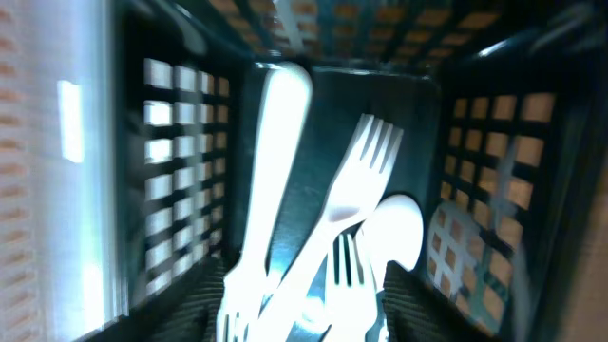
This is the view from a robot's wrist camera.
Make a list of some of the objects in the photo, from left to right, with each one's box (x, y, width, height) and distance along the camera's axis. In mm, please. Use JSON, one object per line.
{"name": "black plastic basket", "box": [92, 0, 516, 341], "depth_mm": 126}
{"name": "white plastic fork", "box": [250, 115, 153, 227], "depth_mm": 149}
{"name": "white plastic fork", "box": [324, 232, 54, 110], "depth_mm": 154}
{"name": "white plastic spoon", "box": [359, 195, 65, 147], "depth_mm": 150}

